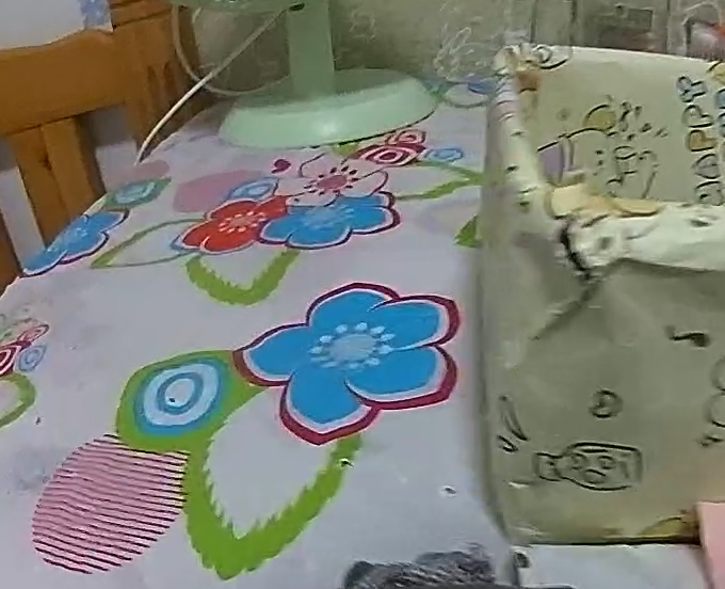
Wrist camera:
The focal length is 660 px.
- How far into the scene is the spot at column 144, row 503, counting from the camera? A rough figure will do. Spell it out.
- One hundred ninety-two millimetres
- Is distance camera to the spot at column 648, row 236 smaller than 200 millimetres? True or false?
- True
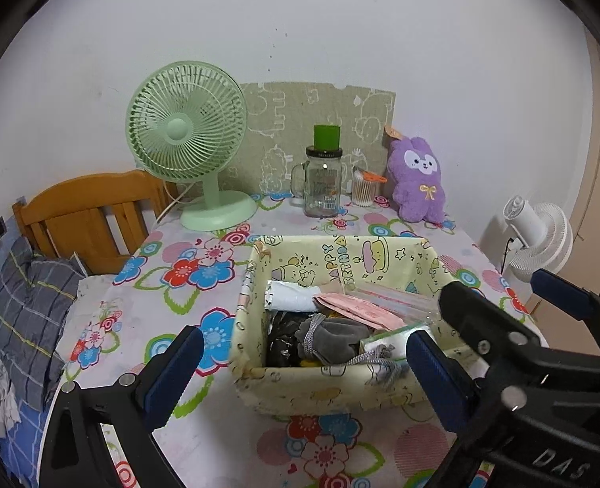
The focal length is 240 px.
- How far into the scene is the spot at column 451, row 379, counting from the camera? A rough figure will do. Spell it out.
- Sixty-three millimetres
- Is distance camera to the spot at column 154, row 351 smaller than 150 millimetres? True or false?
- False
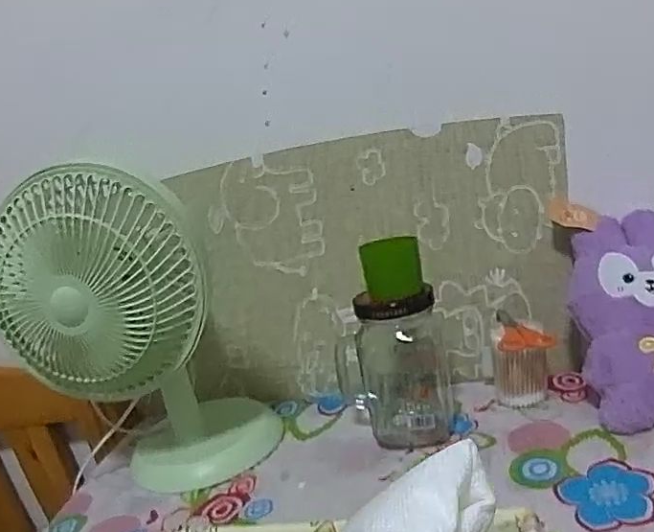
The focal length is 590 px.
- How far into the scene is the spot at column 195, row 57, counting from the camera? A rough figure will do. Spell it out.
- Six hundred twenty millimetres
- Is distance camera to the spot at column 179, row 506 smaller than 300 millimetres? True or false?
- False
